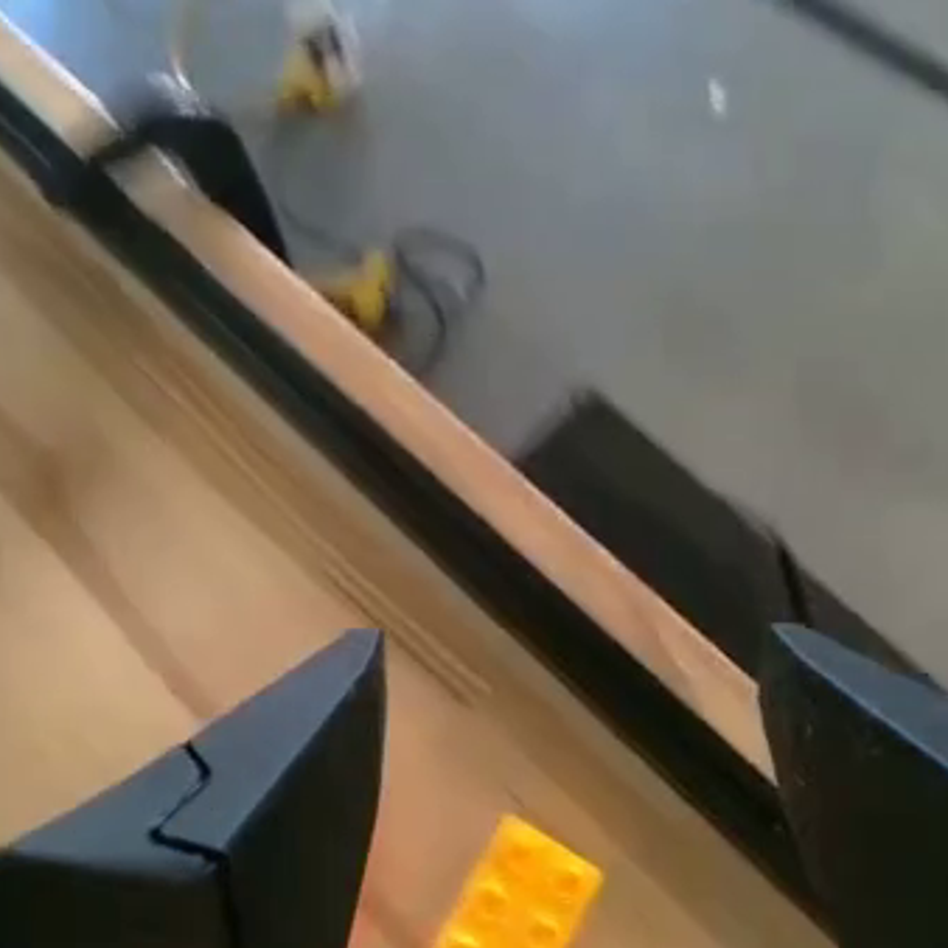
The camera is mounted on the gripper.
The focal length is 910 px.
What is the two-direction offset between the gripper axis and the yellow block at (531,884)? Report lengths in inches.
0.1 inches left; 5.7 inches down
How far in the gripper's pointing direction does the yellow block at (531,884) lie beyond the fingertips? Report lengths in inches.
About 4.6 inches
